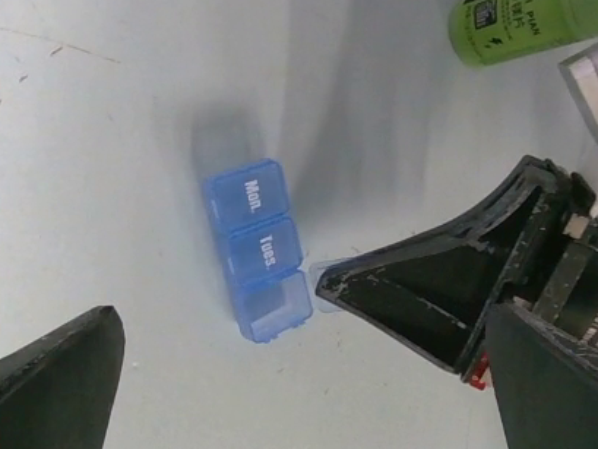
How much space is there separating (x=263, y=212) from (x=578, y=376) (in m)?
0.219

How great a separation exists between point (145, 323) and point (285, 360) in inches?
3.37

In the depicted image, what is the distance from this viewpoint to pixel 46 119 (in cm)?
27.0

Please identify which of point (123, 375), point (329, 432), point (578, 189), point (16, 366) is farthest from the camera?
point (329, 432)

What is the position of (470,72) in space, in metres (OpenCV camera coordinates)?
(0.121, -0.107, 0.445)

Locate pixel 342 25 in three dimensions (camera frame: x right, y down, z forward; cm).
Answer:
(2.6, -11.7, 37.4)

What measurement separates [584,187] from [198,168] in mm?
178

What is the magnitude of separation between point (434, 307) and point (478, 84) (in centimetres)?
21.9

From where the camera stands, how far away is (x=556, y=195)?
0.857 feet

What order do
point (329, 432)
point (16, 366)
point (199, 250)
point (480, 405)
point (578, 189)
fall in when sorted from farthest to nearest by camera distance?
1. point (480, 405)
2. point (329, 432)
3. point (199, 250)
4. point (578, 189)
5. point (16, 366)

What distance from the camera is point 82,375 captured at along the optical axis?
0.124m

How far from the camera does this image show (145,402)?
0.294 m

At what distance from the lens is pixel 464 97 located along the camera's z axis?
440 millimetres

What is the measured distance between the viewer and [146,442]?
0.965ft

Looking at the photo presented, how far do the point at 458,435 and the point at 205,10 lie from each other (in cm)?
31.9

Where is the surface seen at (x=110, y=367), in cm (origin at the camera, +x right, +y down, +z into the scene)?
(-4.3, 3.3, 14.3)

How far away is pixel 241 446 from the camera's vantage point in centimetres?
32.5

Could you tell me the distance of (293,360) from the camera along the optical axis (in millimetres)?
346

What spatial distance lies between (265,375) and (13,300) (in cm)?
13.4

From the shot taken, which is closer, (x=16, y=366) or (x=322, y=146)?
(x=16, y=366)

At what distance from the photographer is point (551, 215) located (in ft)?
0.863

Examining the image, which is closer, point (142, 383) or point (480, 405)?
point (142, 383)

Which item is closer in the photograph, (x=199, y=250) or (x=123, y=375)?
(x=123, y=375)
